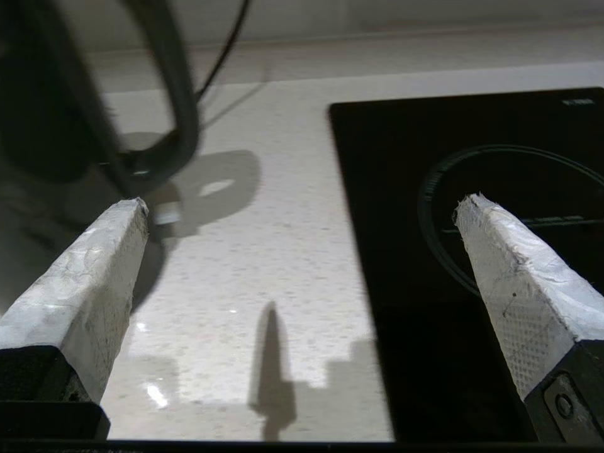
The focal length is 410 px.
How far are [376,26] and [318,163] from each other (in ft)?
0.583

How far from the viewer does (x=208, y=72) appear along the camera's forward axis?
0.471 meters

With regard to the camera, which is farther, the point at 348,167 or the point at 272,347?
the point at 348,167

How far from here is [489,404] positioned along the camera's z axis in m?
0.299

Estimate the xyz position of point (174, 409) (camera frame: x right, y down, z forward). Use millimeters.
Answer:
(-94, 134, 289)

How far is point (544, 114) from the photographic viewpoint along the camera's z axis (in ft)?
1.597

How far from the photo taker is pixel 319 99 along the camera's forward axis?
19.72 inches

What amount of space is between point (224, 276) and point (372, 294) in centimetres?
12.8

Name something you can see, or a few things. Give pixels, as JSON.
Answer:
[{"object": "loop handle", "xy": [178, 114]}]

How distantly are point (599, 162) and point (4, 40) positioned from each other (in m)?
0.517

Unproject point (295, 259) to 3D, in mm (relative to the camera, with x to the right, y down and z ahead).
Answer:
(-8, 30, 369)

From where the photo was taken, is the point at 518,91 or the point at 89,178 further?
the point at 518,91

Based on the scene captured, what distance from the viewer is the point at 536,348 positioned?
9.1cm

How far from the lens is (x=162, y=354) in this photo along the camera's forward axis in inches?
12.25

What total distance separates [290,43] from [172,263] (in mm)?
284

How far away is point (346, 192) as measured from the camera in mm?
415

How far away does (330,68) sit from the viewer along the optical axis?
1.632 feet

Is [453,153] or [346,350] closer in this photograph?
[346,350]
